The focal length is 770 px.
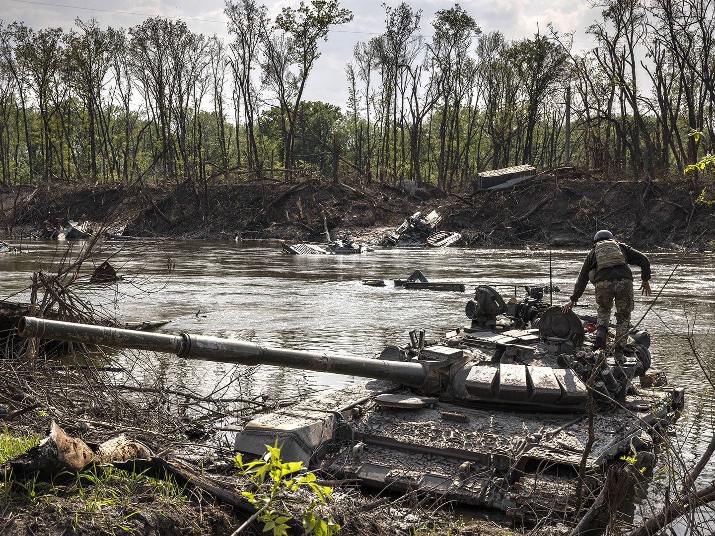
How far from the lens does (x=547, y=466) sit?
648 cm

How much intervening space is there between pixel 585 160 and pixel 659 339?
37931 mm

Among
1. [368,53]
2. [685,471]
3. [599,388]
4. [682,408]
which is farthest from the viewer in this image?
[368,53]

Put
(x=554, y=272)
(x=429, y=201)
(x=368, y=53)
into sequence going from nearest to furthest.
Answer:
(x=554, y=272) < (x=429, y=201) < (x=368, y=53)

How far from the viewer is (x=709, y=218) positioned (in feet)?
120

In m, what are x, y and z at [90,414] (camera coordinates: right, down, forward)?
(-2.61, 1.44, 7.54)

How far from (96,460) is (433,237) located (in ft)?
125

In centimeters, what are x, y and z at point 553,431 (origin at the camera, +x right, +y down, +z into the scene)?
(184, 153, 724)

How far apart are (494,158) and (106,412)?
54.2m

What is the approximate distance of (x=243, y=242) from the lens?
4475 cm

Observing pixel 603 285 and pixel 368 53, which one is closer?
pixel 603 285

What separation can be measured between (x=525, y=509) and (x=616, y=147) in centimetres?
4871

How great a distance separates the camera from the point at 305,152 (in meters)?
70.0

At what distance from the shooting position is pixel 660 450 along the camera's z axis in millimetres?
7903

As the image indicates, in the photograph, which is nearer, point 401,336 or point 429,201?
point 401,336

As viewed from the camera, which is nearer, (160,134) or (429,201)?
(429,201)

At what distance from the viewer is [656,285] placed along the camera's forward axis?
76.1 ft

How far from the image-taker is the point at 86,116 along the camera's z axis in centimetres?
7106

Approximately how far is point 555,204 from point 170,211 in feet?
82.8

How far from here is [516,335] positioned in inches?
383

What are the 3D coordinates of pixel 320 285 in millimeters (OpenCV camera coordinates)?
(-1180, 562, 24557)

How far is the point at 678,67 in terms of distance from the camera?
48104 mm

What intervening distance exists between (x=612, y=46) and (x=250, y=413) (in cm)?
3924
